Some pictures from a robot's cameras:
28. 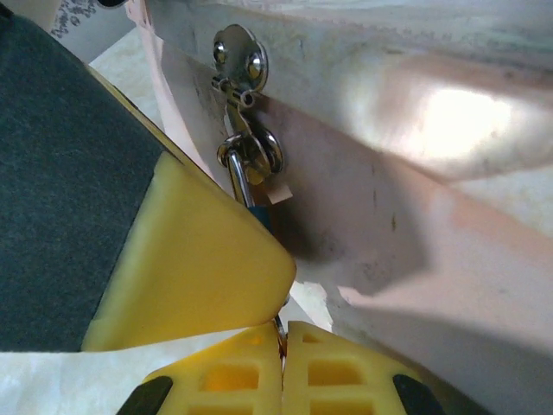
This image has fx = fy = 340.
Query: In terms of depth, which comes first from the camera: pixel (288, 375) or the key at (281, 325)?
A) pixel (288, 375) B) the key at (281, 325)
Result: A)
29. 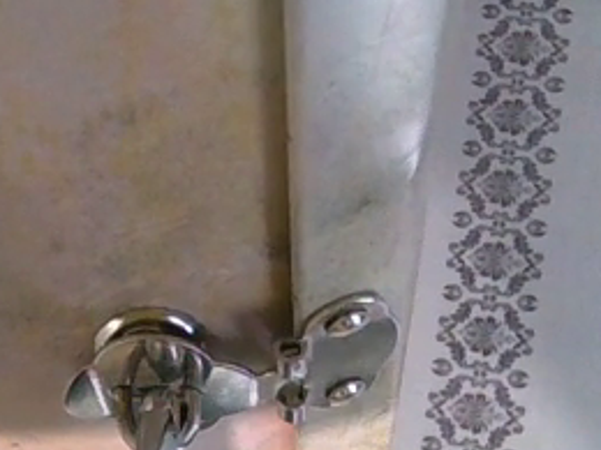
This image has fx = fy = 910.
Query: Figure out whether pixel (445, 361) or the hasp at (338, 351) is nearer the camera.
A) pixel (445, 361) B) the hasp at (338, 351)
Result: B)
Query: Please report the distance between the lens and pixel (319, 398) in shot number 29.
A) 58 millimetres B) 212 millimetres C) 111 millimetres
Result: C)
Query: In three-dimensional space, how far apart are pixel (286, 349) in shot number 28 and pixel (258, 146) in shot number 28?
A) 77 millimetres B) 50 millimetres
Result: B)
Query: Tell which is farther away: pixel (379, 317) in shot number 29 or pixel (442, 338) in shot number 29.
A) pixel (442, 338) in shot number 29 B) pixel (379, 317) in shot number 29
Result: A)
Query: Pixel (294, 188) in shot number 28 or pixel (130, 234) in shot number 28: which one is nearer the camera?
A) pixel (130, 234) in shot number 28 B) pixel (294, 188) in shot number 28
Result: A)
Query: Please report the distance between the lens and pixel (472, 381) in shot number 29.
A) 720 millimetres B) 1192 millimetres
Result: A)
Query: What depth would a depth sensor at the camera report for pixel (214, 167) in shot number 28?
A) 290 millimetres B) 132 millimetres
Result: B)
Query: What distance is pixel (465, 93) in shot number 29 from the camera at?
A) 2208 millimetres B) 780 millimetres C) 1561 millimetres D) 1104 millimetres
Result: B)
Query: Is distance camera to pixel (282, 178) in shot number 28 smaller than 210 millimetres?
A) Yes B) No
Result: A)
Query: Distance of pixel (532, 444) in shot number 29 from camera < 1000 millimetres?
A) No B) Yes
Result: B)
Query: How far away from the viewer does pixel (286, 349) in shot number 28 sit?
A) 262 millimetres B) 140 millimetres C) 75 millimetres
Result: C)
